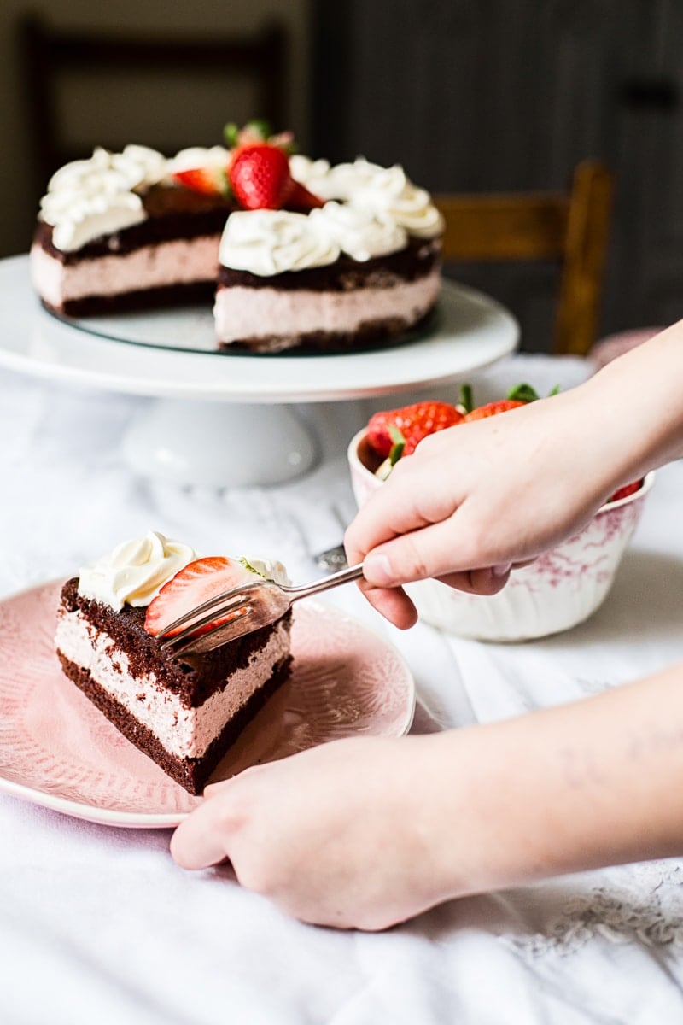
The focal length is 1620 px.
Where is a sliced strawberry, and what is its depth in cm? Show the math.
Pixel: (195, 590)
Edge pixels: (144, 621), (241, 563)
Span in pixels = sqrt((241 - 144)^2 + (621 - 563)^2) = 113 px
Actual span ≈ 4.1 cm
Depth = focal length * actual span / span in pixels = 1620 * 4.1 / 113 = 58.8 cm
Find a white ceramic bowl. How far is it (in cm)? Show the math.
Pixel: (525, 586)
Edge pixels: (356, 500), (611, 580)
Span in pixels = sqrt((611 - 356)^2 + (580 - 500)^2) = 267 px
Actual span ≈ 11.2 cm
Depth = focal length * actual span / span in pixels = 1620 * 11.2 / 267 = 68.0 cm
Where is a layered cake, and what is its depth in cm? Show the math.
Pixel: (242, 243)
Edge pixels: (40, 225), (440, 261)
Span in pixels = sqrt((440 - 40)^2 + (261 - 225)^2) = 402 px
Actual span ≈ 23.8 cm
Depth = focal length * actual span / span in pixels = 1620 * 23.8 / 402 = 95.9 cm
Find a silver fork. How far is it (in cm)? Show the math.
Pixel: (242, 612)
Edge pixels: (160, 642), (361, 565)
Span in pixels = sqrt((361 - 160)^2 + (642 - 565)^2) = 215 px
Actual span ≈ 7.8 cm
Depth = focal length * actual span / span in pixels = 1620 * 7.8 / 215 = 58.8 cm
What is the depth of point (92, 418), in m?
0.958
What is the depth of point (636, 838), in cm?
48.7
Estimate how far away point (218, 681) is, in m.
0.586
